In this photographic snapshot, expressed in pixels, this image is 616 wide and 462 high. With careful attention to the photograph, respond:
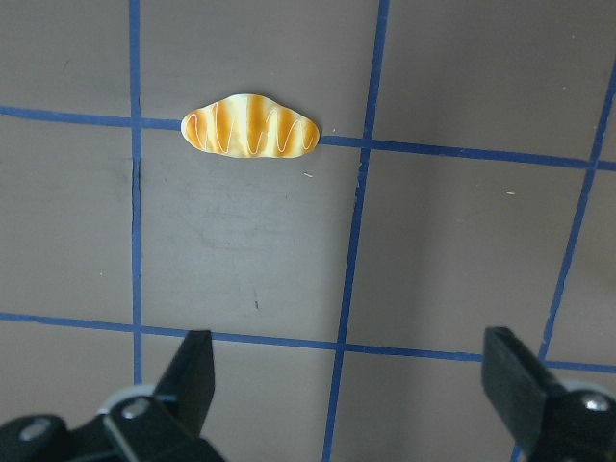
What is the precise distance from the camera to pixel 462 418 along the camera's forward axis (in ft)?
1.846

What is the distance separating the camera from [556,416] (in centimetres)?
9.7

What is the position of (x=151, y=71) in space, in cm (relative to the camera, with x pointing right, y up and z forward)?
(-16.5, 15.9, 45.2)

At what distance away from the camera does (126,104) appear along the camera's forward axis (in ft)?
1.514

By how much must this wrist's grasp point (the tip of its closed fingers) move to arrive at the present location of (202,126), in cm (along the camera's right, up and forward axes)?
(-12.1, 13.8, 27.7)

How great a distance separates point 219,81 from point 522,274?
390 millimetres

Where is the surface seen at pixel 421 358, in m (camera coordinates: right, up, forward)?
(0.126, -0.155, 0.540)

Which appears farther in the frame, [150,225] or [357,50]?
[150,225]

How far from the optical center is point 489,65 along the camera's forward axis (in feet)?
1.471

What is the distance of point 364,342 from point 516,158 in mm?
266

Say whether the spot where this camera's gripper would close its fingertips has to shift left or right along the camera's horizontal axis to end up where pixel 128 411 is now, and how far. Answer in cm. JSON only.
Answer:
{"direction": "left", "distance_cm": 5.1}

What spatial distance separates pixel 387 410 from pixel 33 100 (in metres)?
0.531

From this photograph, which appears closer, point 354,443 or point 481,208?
point 481,208

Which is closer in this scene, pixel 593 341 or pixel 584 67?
pixel 584 67

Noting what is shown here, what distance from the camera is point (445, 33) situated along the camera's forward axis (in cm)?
44.0

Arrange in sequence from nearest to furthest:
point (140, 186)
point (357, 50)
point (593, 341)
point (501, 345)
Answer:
1. point (501, 345)
2. point (357, 50)
3. point (140, 186)
4. point (593, 341)

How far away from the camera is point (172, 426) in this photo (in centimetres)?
9.1

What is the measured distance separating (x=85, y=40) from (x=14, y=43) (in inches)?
2.80

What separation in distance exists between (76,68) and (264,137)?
20.5 cm

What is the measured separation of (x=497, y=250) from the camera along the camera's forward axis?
501 mm

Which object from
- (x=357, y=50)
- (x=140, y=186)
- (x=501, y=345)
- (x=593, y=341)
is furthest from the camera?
(x=593, y=341)

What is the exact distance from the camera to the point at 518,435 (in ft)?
0.389

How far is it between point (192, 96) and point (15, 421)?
0.410 m

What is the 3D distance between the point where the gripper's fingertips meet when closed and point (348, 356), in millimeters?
398

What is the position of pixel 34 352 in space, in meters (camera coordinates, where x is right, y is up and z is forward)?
(-0.341, -0.149, 0.542)

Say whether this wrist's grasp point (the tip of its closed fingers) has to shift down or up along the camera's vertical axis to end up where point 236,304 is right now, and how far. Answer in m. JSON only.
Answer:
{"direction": "down", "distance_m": 0.048}

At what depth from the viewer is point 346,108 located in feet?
1.511
